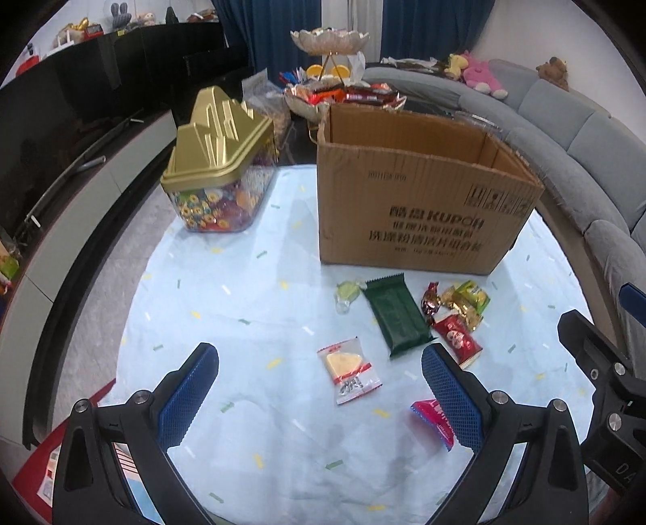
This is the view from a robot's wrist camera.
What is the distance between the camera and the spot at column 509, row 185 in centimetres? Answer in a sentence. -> The spot at column 509, row 185 is at a depth of 16.7 centimetres.
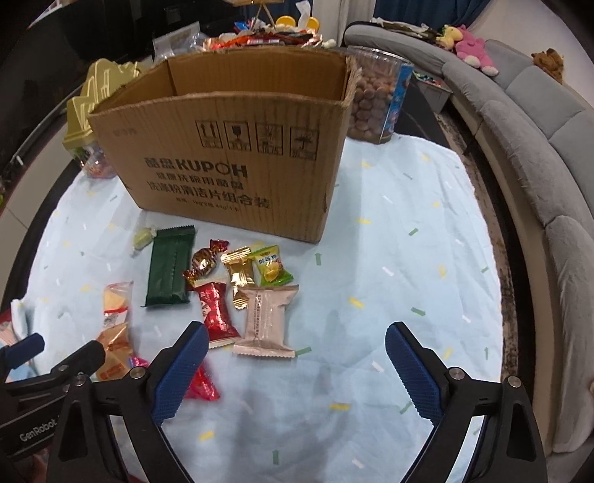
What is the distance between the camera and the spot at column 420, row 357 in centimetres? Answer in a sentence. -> The spot at column 420, row 357 is at a depth of 7.3 centimetres.
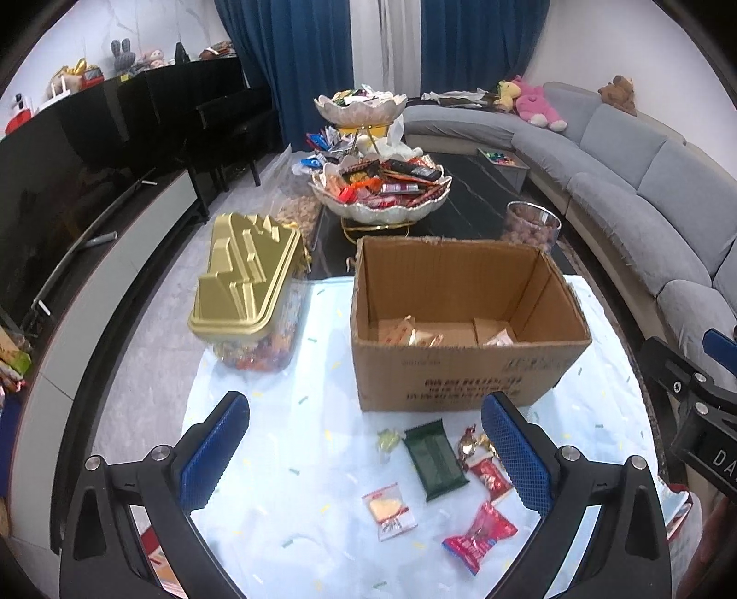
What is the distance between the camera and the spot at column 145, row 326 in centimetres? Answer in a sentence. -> The spot at column 145, row 326 is at a depth of 99.3 centimetres.
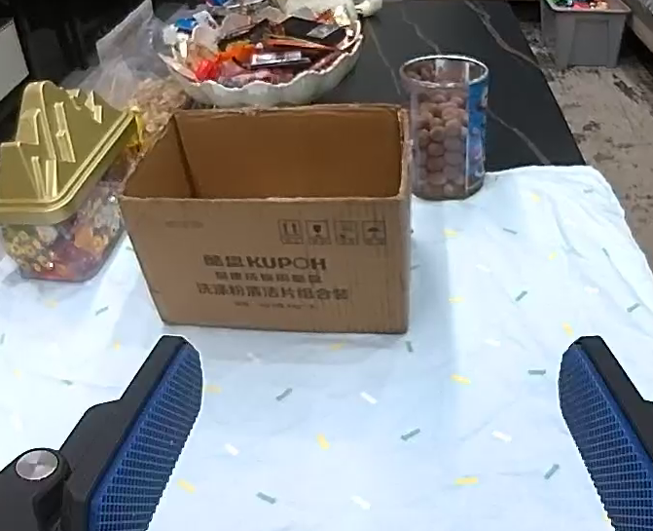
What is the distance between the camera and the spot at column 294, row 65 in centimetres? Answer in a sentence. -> The spot at column 294, row 65 is at a depth of 75.5 centimetres.
